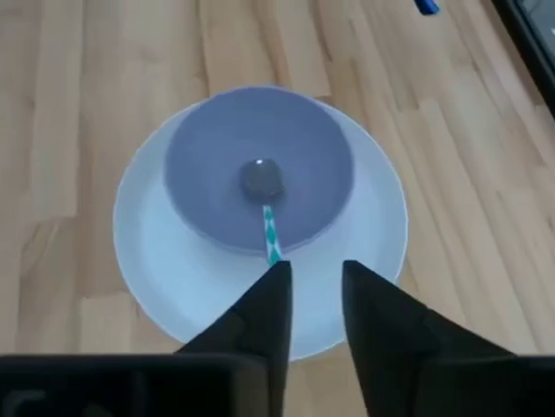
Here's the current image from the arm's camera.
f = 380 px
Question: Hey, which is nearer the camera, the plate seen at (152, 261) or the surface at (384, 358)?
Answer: The surface at (384, 358).

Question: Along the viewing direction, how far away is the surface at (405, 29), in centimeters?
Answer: 47 centimeters.

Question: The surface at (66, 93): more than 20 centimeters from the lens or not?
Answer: Yep.

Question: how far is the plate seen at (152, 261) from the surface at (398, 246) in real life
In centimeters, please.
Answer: 22 centimeters.

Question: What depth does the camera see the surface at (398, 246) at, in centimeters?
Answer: 33 centimeters.

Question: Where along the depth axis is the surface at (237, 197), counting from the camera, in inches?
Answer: 14 inches.

